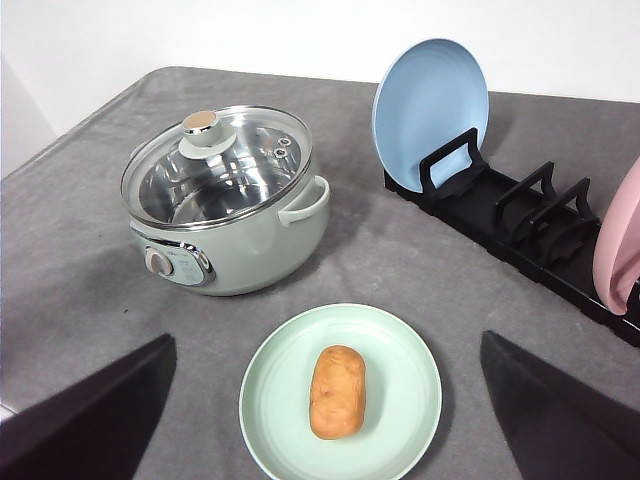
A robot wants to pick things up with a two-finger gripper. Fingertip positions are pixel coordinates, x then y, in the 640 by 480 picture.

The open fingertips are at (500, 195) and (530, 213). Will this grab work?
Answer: Yes

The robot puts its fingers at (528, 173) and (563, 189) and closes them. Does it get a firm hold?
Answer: Yes

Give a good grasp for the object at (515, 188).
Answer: [[496, 197], [535, 211]]

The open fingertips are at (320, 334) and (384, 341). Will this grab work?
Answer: No

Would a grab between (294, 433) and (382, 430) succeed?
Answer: Yes

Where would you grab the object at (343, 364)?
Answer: [[304, 394], [377, 395]]

